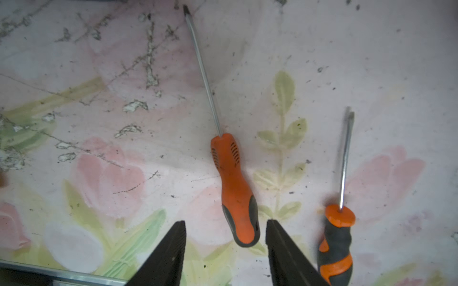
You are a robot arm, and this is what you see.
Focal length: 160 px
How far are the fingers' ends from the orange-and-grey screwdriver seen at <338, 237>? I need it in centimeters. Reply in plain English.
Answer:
9.7 centimetres, roughly.
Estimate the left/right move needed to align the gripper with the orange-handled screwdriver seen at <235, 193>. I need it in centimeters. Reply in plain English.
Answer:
Close to 0.6 centimetres right.
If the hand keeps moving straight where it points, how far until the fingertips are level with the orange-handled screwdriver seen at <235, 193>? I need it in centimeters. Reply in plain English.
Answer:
About 2.1 centimetres, forward only.
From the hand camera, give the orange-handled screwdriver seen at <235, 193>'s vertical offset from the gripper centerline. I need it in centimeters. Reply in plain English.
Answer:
0.7 centimetres up relative to the gripper axis.
